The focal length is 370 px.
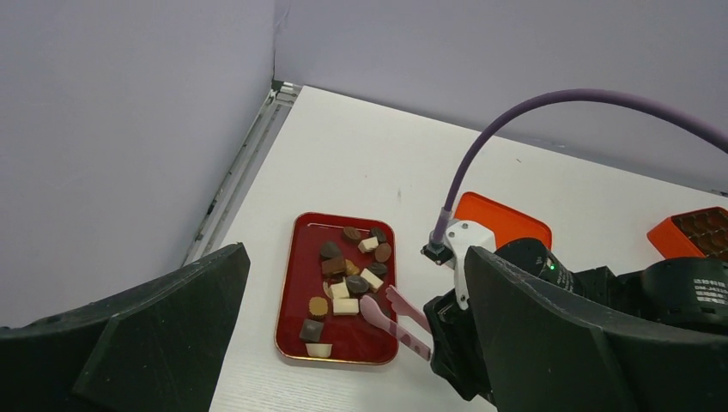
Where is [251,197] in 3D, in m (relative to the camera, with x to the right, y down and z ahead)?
(-0.203, -0.022, 0.644)

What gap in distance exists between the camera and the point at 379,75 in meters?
0.837

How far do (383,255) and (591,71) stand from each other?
592mm

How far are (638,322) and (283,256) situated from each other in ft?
1.792

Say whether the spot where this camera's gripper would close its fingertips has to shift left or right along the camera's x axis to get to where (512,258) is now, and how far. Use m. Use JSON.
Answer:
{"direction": "right", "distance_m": 0.103}

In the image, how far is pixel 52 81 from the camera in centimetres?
28.4

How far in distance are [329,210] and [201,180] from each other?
21.6cm

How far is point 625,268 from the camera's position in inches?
27.73

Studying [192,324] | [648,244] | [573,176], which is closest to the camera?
[192,324]

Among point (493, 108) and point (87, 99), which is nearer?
point (87, 99)

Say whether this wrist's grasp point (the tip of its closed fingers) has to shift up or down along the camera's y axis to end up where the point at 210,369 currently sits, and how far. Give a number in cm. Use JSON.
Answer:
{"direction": "down", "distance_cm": 3.3}

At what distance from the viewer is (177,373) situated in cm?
9.5

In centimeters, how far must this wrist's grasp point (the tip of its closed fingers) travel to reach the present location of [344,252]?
45.9

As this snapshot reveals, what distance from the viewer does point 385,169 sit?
748mm

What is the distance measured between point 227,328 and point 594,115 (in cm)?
94.9

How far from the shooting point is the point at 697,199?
0.891 metres

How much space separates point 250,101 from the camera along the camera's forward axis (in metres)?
0.753

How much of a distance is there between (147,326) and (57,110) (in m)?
0.310

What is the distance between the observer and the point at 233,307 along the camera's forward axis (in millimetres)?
135

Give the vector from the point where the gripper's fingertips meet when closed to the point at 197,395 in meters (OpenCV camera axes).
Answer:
(-0.045, 0.037, -0.042)

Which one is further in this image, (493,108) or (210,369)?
(493,108)

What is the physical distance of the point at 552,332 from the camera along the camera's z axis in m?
0.079

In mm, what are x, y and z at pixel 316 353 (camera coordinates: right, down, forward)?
(-68, 185, 481)

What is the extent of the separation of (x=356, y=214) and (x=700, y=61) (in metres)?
0.736

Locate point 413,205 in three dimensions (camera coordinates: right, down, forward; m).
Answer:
(0.083, -0.009, 0.702)

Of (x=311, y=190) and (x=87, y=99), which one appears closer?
(x=87, y=99)

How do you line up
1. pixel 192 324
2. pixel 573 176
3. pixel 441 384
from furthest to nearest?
pixel 573 176 → pixel 441 384 → pixel 192 324
